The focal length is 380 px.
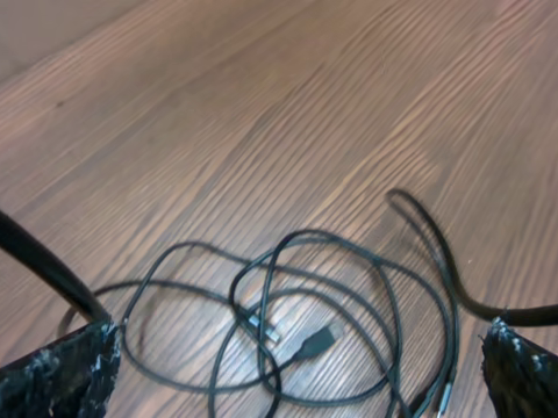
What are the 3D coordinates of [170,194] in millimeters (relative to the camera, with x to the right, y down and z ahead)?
(-103, -14, 371)

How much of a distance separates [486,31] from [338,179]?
1.078 feet

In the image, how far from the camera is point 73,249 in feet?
1.130

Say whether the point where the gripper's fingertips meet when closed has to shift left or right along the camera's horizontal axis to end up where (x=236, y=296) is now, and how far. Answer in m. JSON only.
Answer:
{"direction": "left", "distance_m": 0.041}

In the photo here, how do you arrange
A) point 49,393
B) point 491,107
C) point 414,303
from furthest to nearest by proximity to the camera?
1. point 491,107
2. point 414,303
3. point 49,393

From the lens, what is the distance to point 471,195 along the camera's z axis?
36.6 cm

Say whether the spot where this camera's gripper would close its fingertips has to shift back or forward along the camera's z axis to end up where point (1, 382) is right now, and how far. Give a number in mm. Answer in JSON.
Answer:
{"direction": "back", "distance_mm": 30}

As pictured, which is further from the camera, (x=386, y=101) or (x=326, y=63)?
(x=326, y=63)

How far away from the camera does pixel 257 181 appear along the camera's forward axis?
14.82 inches

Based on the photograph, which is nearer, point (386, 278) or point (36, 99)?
point (386, 278)

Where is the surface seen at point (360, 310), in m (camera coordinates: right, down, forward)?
(0.069, 0.085, 0.313)

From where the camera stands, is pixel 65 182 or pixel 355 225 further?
pixel 65 182

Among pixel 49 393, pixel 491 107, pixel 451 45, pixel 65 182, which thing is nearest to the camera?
pixel 49 393

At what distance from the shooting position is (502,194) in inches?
14.43

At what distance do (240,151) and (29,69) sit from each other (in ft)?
0.903

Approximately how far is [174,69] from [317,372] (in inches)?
14.49

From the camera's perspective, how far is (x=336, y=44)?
47.7cm

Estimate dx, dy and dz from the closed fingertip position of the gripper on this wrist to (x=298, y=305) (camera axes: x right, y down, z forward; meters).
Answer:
(0.010, 0.047, 0.221)

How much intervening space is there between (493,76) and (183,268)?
42.8cm

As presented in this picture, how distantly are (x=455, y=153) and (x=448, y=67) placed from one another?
0.136 m

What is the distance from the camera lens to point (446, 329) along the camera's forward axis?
30.2 cm

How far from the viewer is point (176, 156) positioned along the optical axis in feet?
1.288

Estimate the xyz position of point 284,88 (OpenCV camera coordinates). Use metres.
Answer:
(0.007, -0.139, 0.439)

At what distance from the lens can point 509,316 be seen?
1.007ft

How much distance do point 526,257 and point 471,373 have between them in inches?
4.89

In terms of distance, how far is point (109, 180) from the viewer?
0.379 meters

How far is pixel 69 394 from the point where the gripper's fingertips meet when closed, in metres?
0.052
